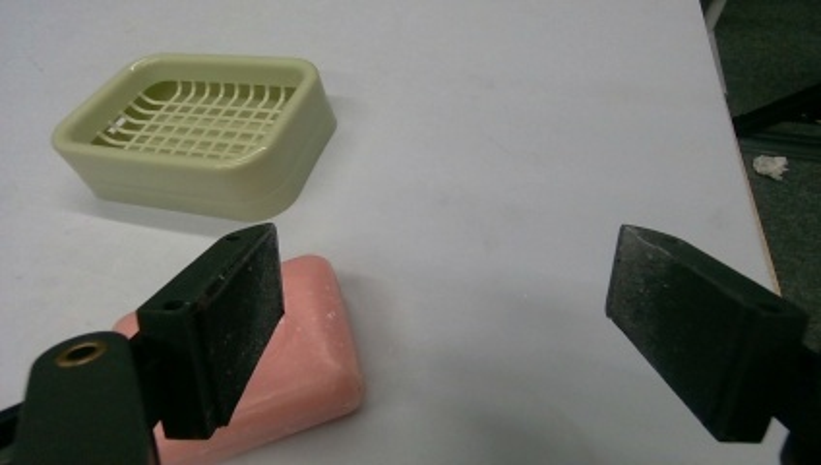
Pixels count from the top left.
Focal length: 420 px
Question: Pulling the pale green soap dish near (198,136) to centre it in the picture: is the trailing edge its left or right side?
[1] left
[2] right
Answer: 1

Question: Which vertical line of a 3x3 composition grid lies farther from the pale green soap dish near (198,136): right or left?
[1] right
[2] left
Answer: 1

